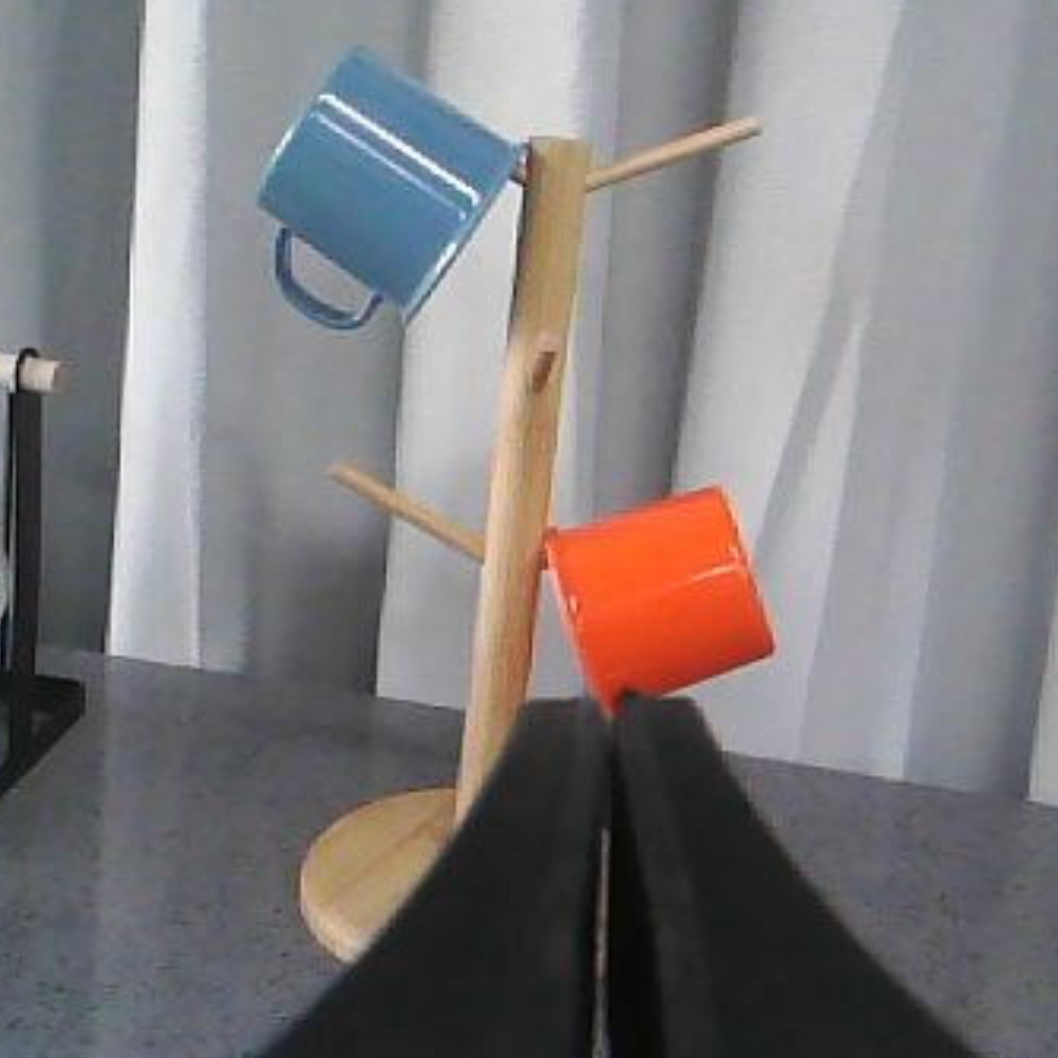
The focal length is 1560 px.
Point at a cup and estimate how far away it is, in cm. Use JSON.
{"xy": [381, 178], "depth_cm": 50.5}
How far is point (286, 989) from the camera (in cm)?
53.2
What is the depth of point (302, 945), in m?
0.557
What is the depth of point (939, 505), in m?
0.703
